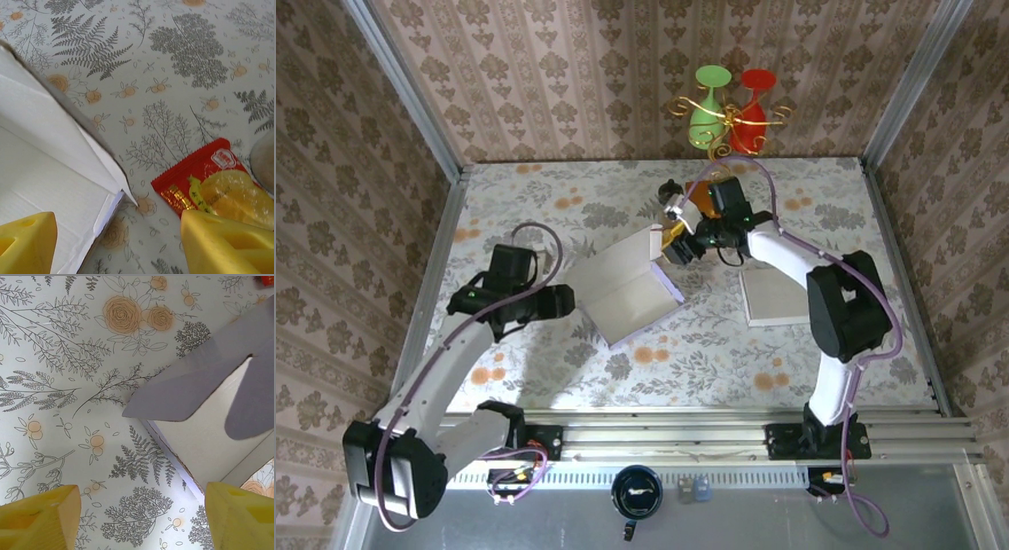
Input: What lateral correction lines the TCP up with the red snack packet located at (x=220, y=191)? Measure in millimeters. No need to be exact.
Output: 90 mm right to line up with the red snack packet located at (x=220, y=191).
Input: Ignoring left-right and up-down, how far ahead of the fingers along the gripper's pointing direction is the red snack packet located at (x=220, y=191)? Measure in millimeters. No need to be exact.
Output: Estimated 83 mm.
